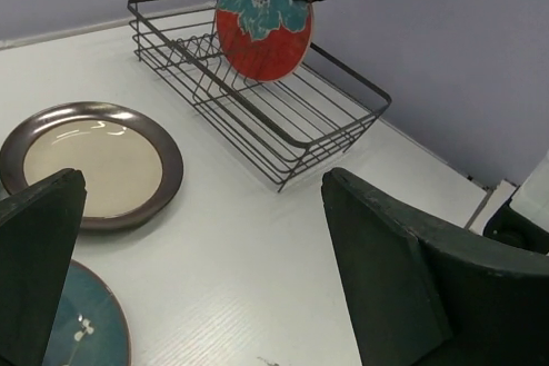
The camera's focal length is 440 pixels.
(1) Measure how far the dark-blue plate near (89, 342) is from the gripper's fingertips. (in cm)
Solution: 32.3cm in a straight line.
